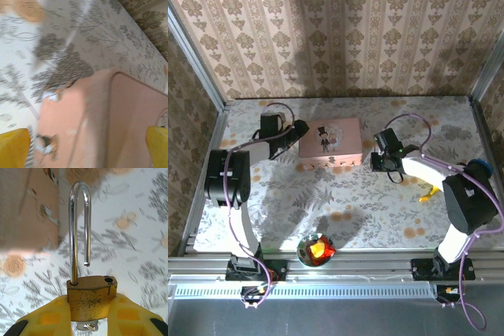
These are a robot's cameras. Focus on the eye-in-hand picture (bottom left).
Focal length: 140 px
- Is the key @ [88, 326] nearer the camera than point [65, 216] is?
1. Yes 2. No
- 1
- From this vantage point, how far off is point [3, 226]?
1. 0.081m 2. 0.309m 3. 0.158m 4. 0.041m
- 1
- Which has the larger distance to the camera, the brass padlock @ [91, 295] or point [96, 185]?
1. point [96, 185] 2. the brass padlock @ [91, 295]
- 1
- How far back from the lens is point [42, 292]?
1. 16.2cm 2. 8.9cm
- 1
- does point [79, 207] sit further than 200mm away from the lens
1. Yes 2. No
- 2
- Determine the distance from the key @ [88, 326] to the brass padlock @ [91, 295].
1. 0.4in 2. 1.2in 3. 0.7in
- 2
